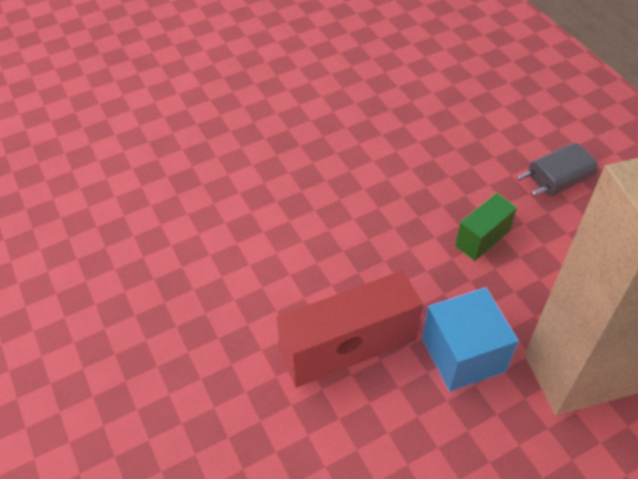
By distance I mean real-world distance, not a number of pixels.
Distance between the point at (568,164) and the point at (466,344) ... 8 inches
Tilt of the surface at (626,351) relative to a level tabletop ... 90 degrees
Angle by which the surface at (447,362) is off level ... 90 degrees
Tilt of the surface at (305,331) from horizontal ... 0 degrees
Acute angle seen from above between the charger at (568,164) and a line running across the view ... 29 degrees
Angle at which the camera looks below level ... 54 degrees
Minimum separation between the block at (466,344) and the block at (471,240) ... 2 inches
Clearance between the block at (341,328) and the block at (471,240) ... 3 inches
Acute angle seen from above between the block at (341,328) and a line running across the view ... 23 degrees
